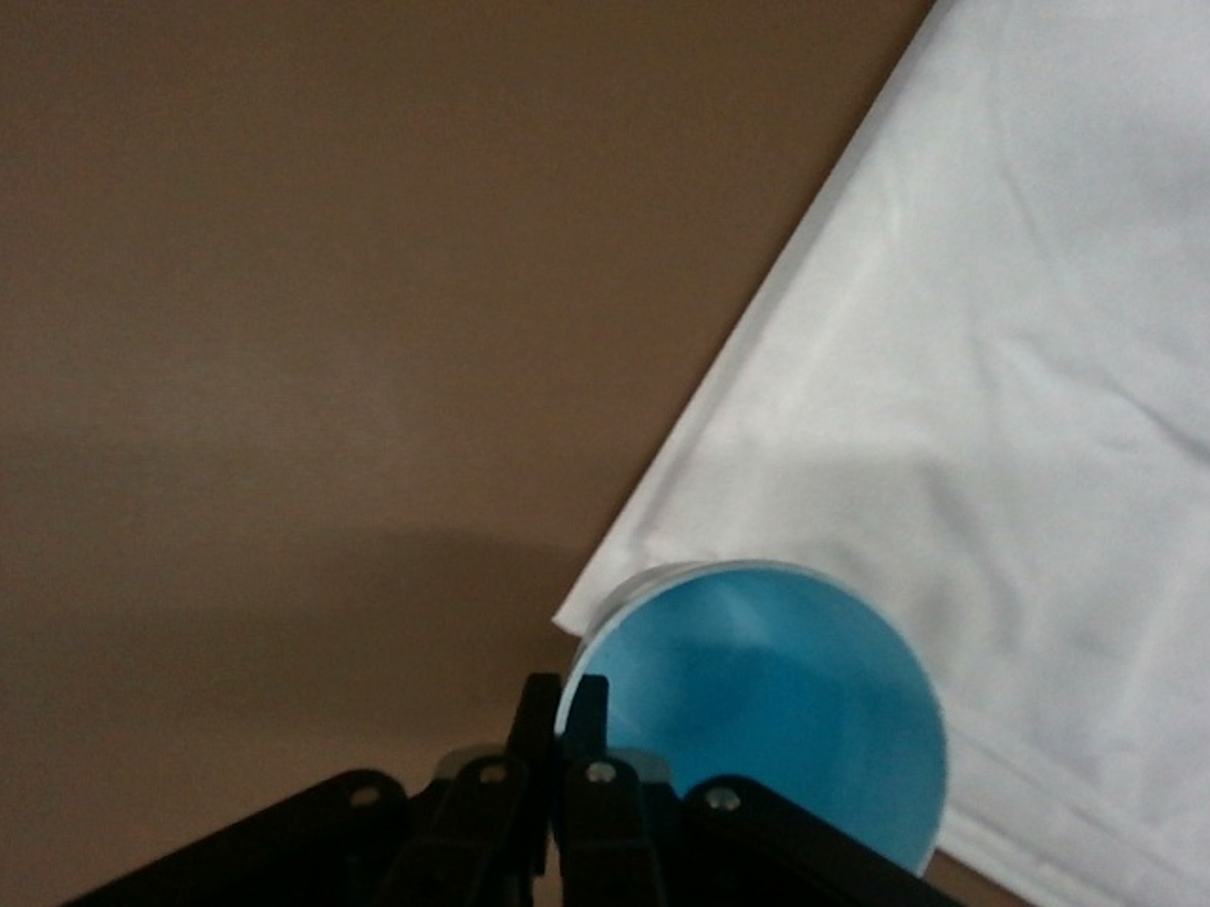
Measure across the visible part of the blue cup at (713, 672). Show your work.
Physical size ≈ 7.8 cm
Opposite edges: (588, 631), (944, 748)
Size in pixels = √((944 − 588)² + (748 − 631)²) = 375 px
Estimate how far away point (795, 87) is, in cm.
28.1
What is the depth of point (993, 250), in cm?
28.4
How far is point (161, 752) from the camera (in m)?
0.261
